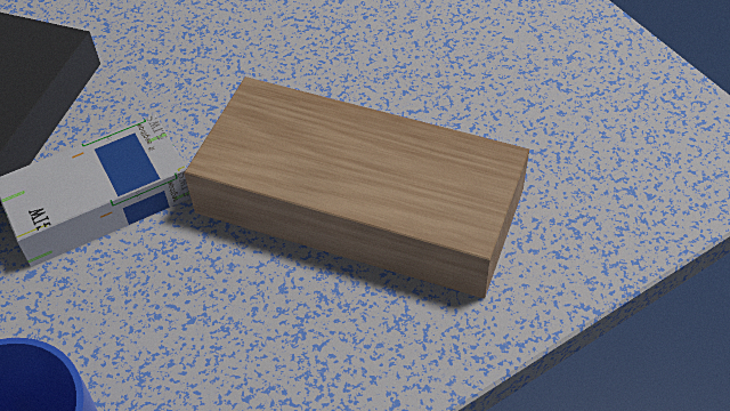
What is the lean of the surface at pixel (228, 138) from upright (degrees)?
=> 90 deg
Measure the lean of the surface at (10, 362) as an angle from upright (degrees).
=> 1 deg
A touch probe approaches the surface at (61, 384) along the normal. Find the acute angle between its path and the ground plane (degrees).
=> 3 deg
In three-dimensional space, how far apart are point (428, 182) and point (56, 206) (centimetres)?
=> 23.3 cm
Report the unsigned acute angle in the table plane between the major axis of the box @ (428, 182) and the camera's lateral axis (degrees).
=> 21 deg
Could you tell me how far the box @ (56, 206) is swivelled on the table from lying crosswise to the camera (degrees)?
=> 29 deg
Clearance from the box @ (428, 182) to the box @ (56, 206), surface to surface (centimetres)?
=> 0.6 cm
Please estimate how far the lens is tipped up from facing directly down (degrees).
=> 38 deg
